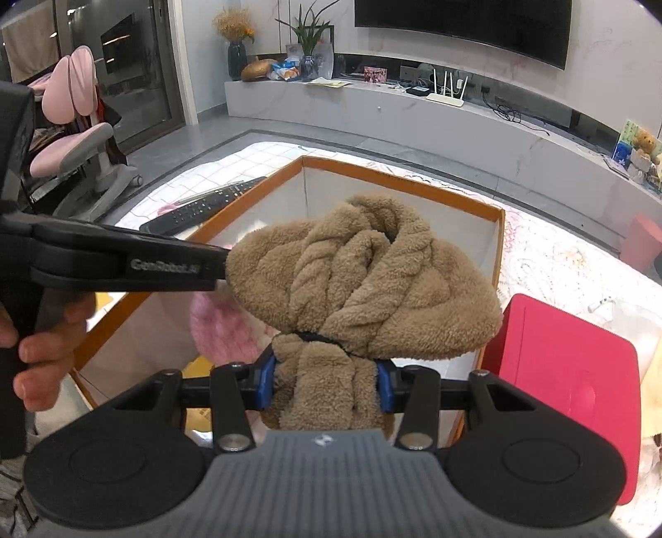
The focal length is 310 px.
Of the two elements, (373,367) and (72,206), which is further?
(72,206)

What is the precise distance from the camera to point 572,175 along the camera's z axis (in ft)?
3.545

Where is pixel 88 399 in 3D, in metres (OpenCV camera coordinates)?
(-0.131, 0.066, 0.124)

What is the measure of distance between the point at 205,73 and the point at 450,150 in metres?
1.817

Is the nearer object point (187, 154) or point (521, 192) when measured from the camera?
point (521, 192)

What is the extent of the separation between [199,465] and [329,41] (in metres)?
2.094

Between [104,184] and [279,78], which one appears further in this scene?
[279,78]

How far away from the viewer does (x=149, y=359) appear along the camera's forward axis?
20.3 cm

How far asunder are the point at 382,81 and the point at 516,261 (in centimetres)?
166.4

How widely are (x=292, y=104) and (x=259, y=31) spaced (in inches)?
28.37

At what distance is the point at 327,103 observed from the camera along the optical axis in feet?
5.255

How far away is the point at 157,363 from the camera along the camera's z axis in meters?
0.211

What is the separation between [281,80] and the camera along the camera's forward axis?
1676mm

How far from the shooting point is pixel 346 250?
0.383ft

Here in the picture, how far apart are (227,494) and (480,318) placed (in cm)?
9.1

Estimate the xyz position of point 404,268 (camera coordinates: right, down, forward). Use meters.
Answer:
(0.027, -0.004, 0.107)

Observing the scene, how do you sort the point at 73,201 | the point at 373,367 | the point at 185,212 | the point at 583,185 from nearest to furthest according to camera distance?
1. the point at 373,367
2. the point at 185,212
3. the point at 583,185
4. the point at 73,201

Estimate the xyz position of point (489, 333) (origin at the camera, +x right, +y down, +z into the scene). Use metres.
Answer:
(0.056, 0.019, 0.095)

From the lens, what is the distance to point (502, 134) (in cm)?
119.1

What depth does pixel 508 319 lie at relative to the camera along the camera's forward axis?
0.158 meters

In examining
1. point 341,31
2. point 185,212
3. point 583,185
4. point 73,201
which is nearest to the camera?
point 185,212

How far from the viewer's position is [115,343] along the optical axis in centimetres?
17.2

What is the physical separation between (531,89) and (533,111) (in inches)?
5.07
